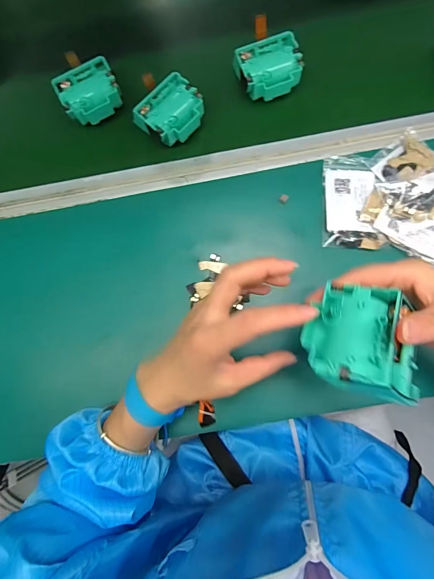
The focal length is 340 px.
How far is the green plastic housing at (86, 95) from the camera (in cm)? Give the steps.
Opposite edges: (74, 67), (101, 121)
Real size ≈ 7.9 cm
Size in pixels = sqrt((101 - 74)^2 + (121 - 67)^2) = 60 px
Distance from the camera = focal length * real size / size in pixels = 340 * 7.9 / 60 = 44.8 cm
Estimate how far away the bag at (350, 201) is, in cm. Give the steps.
Opposite edges: (354, 154), (354, 248)
Real size ≈ 11.3 cm
Size in pixels = 248 - 154 = 94 px
Distance from the camera = focal length * real size / size in pixels = 340 * 11.3 / 94 = 40.9 cm
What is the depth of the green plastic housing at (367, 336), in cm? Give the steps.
Opposite edges: (382, 288), (382, 400)
Real size ≈ 8.6 cm
Size in pixels = 400 - 288 = 112 px
Distance from the camera = focal length * real size / size in pixels = 340 * 8.6 / 112 = 26.1 cm
